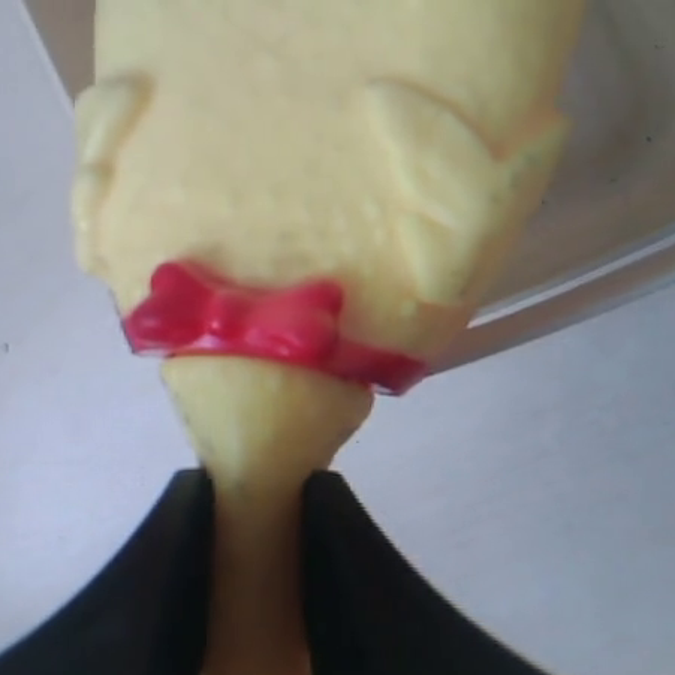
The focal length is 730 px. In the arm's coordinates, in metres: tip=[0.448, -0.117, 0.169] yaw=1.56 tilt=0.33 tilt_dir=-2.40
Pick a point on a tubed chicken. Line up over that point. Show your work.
Tubed chicken: at (312, 178)
Going straight down, the gripper lands at: (262, 522)
Error right in the picture ≈ 0.009 m
Error up in the picture ≈ 0.054 m
Picture right, in the arm's axes = (cos(yaw), sin(yaw)) = (cos(1.56), sin(1.56)) = (0.011, 1.000)
Picture up, in the arm's axes = (-sin(yaw), cos(yaw)) = (-1.000, 0.011)
Move = error right × picture right + error up × picture up = 0.009 × (0.011, 1.000) + 0.054 × (-1.000, 0.011) = (-0.054, 0.010) m
Target = tip + move = (0.448, -0.117) + (-0.054, 0.010) = (0.394, -0.107) m
Length of the move = √((-0.054)² + 0.010²) = 0.055 m
Lined up before the move (within 0.02 m)? 0.055 ≥ 0.02, so no
